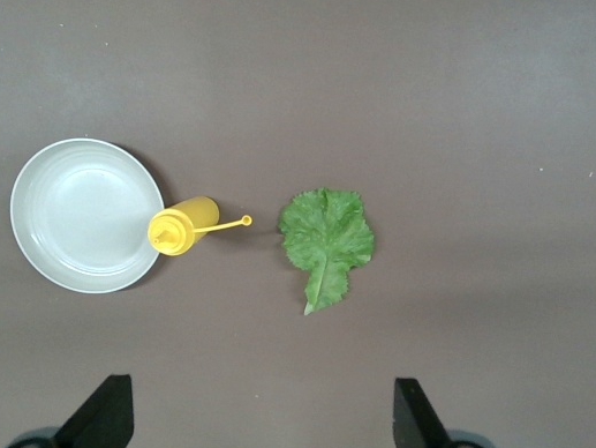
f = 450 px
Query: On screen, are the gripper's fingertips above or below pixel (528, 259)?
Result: Below
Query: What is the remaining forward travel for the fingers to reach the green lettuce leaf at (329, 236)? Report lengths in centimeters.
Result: About 41.0 cm
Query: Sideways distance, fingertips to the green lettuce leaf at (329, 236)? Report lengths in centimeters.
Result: 5.6 cm to the right
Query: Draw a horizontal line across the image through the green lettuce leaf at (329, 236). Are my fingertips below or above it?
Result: Below
